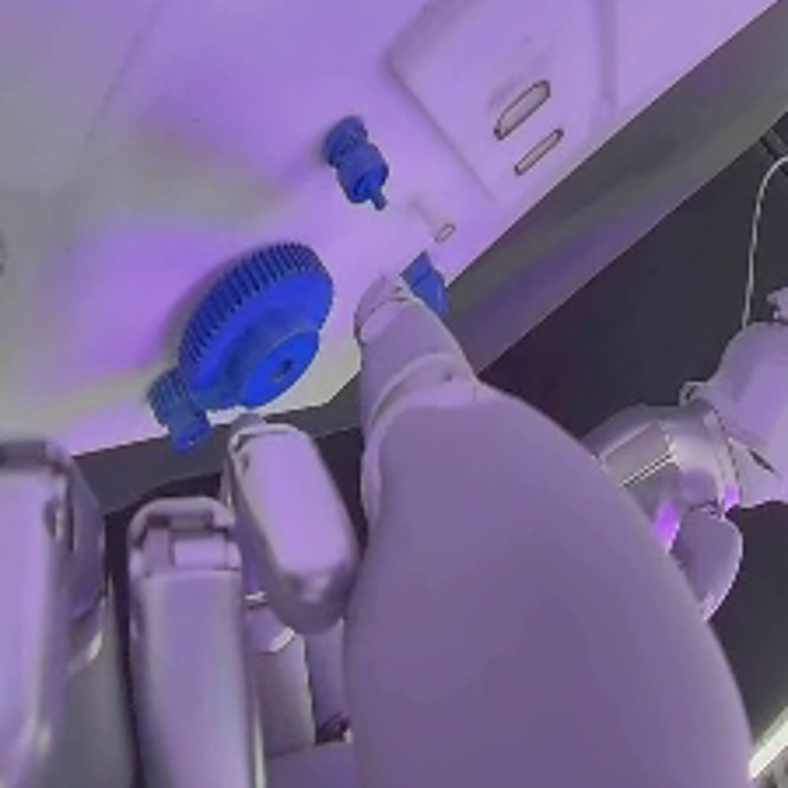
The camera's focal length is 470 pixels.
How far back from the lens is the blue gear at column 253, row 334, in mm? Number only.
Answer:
148
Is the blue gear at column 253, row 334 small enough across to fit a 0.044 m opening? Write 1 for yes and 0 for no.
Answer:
0
